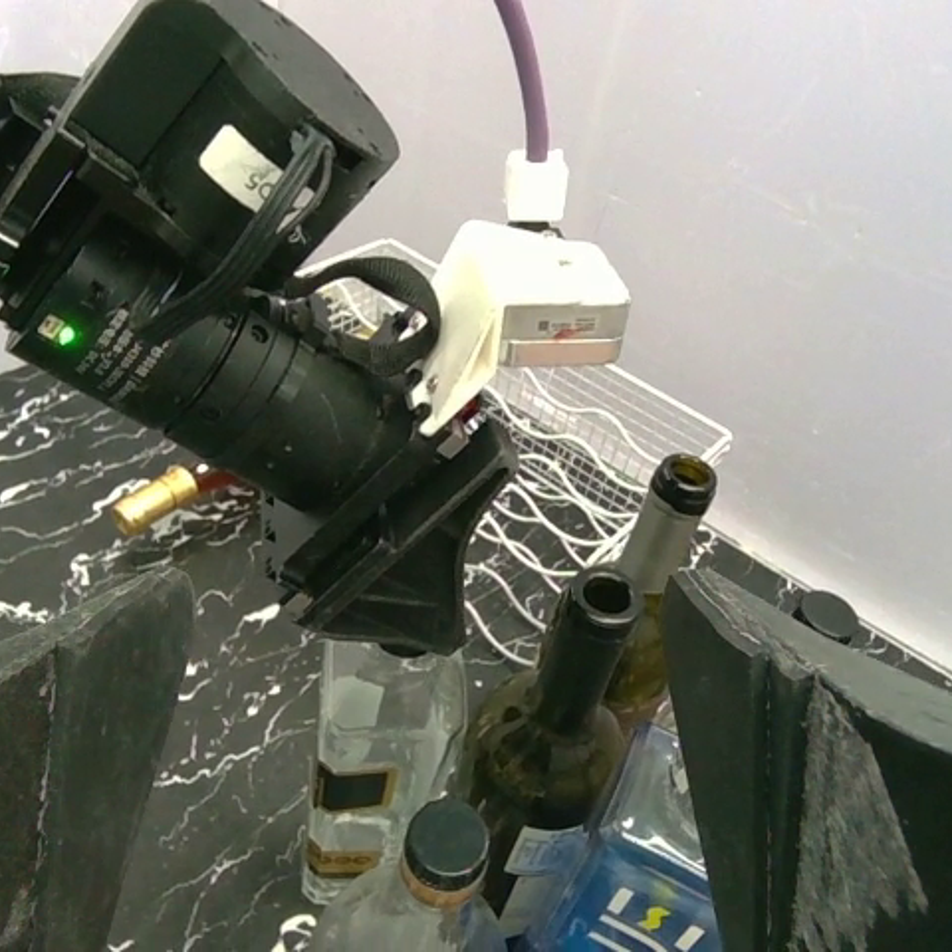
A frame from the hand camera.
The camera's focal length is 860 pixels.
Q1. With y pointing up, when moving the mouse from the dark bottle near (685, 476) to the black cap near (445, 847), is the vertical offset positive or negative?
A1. negative

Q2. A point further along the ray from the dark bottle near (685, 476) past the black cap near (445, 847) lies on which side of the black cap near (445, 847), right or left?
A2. left

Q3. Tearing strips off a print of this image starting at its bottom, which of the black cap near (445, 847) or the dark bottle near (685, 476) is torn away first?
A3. the black cap

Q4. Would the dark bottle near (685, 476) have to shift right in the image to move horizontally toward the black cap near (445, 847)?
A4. no

